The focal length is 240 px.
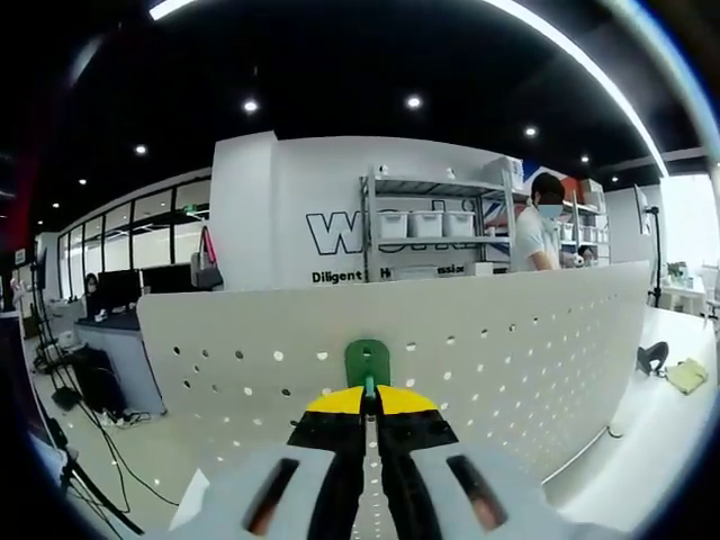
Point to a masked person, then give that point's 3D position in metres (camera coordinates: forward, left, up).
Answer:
[538, 230], at (1.134, -1.032, 0.273)

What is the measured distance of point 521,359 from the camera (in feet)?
0.486

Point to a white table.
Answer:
(664, 428)

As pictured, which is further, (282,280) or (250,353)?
(282,280)

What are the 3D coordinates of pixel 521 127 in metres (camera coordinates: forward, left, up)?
(2.320, -2.185, 2.080)

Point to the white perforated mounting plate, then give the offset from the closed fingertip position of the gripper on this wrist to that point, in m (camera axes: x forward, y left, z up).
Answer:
(506, 349), offset (0.021, -0.105, -0.003)

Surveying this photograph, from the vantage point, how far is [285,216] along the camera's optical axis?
2.440m

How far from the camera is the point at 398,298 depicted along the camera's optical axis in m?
0.131

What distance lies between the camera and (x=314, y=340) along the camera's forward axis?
127mm

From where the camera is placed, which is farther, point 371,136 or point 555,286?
point 371,136

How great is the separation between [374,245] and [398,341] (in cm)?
184.8

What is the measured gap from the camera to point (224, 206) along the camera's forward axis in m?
2.069

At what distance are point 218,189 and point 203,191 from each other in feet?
3.469

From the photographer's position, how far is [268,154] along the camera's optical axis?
6.927ft

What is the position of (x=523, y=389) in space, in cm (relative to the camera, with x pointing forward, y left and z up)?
(15.3, -13.4, -9.7)

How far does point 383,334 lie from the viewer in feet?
0.432

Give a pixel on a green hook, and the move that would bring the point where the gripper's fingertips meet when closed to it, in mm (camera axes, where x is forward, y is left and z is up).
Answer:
(366, 362), offset (0, -3, 3)

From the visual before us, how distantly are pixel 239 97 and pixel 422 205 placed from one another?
8.102ft

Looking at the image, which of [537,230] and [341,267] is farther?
[341,267]

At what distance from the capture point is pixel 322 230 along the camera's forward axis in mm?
2503

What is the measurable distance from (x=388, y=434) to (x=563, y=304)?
0.604ft
